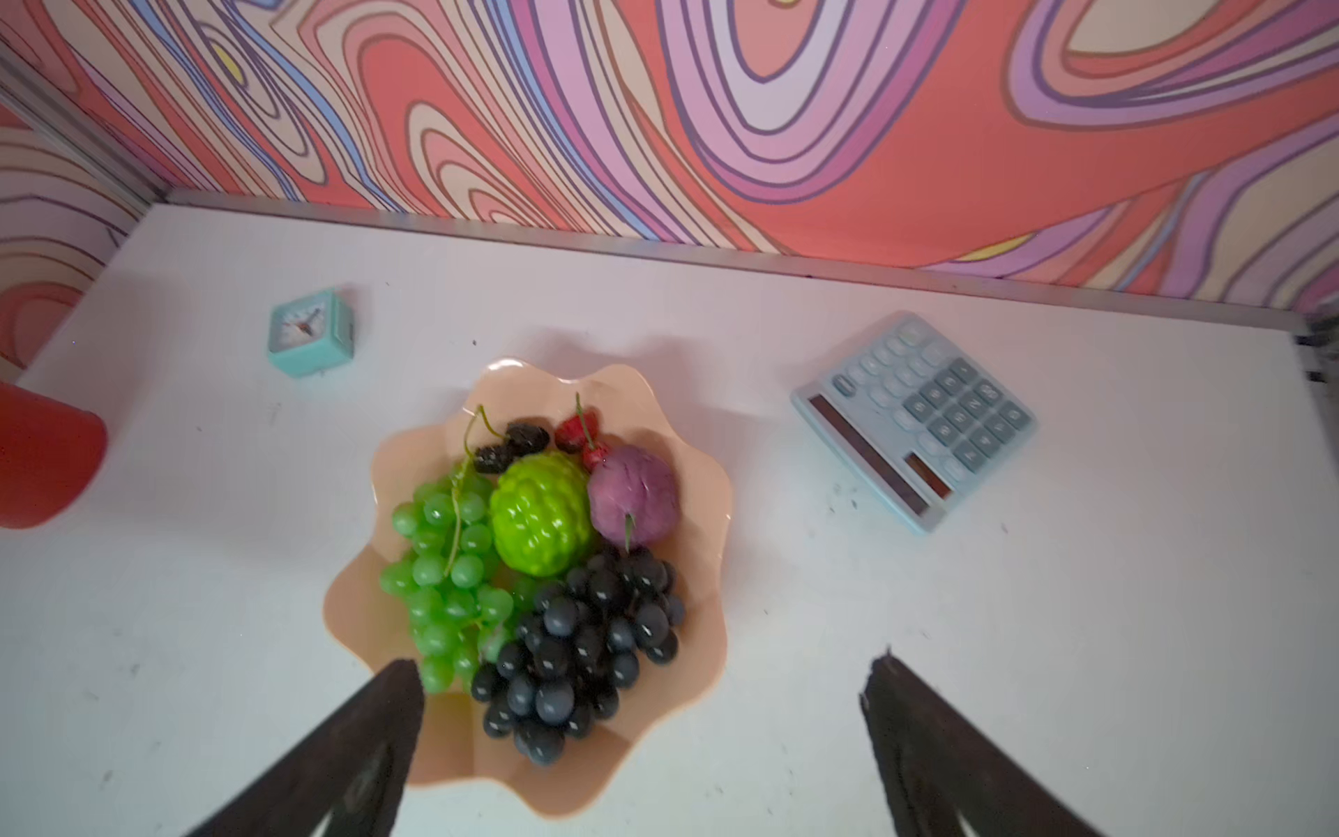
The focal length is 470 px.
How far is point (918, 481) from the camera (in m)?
0.31
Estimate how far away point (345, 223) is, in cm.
52.8
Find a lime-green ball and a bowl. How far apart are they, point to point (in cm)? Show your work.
Lime-green ball: at (537, 503), depth ≈ 28.4 cm
Bowl: at (518, 390), depth ≈ 34.4 cm
Gap across the image ≈ 7.2 cm
Depth gap = 34.4 − 28.4 = 6.0 cm
Straight-line distance = √(gap across the image² + depth gap²) = √(7.2² + 6.0²) = 9.4 cm
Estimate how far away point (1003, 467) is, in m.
0.33
